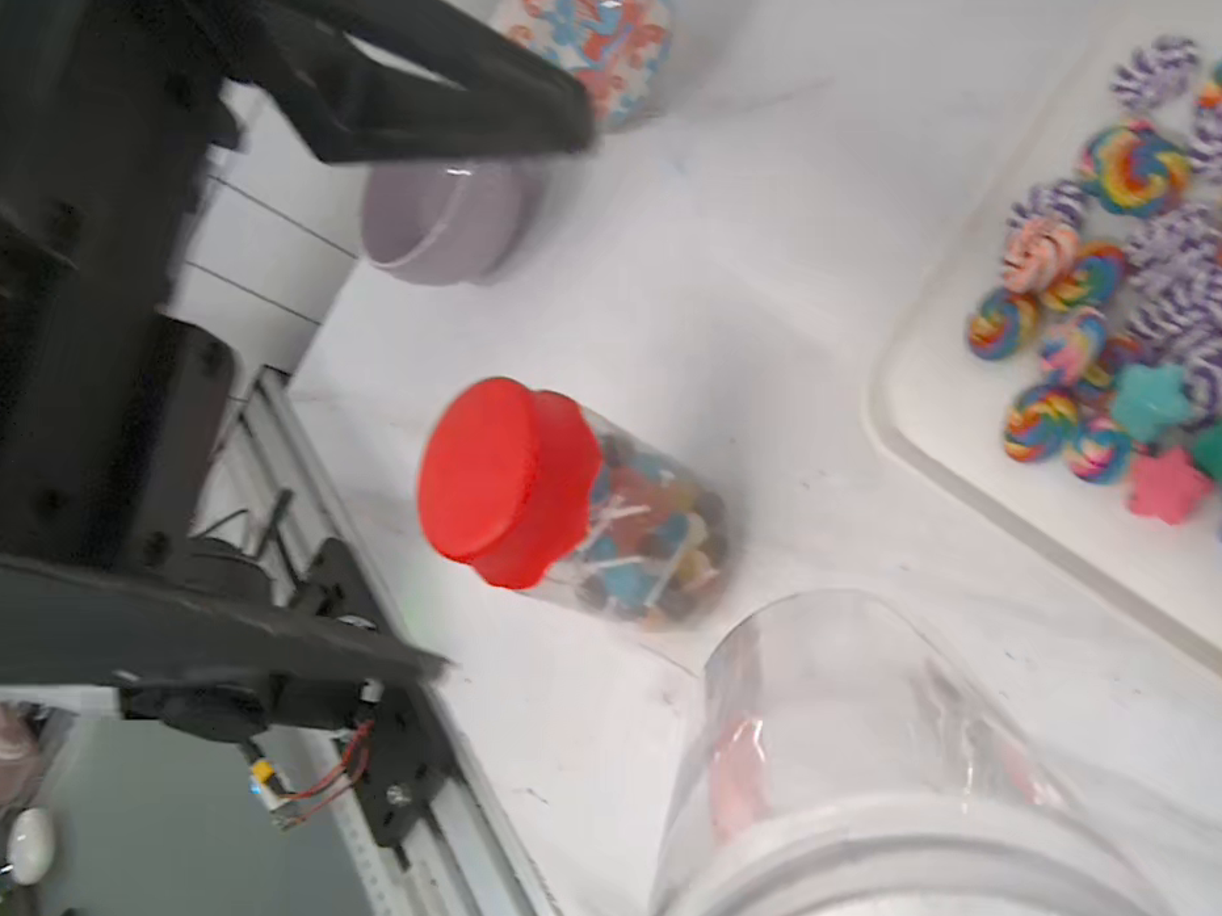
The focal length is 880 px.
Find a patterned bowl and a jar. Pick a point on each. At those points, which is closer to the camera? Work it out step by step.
Patterned bowl: pixel (584, 12), depth ≈ 50.6 cm
Jar: pixel (550, 499), depth ≈ 30.6 cm
Compare the depths: 30.6 < 50.6
Closer to the camera: jar
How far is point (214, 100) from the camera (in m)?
0.168
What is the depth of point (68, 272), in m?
0.149
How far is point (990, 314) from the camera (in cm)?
33.3
